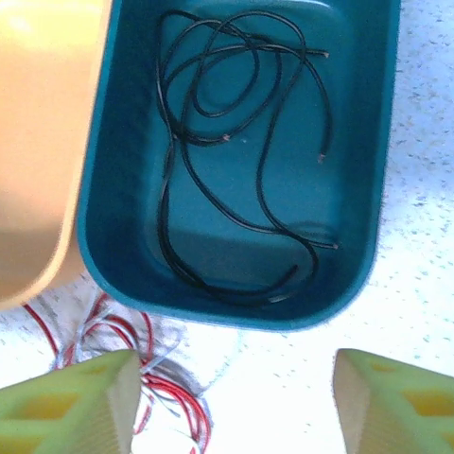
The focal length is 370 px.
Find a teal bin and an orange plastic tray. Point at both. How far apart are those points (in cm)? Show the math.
Teal bin: at (327, 200), depth ≈ 25.4 cm
Orange plastic tray: at (14, 65), depth ≈ 29.1 cm
Gap across the image ≈ 26.2 cm
Depth gap = 29.1 - 25.4 = 3.7 cm
Total distance = √(gap across the image² + depth gap²) = √(26.2² + 3.7²) = 26.5 cm
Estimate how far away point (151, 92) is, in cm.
26.9
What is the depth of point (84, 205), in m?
0.207
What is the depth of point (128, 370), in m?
0.080
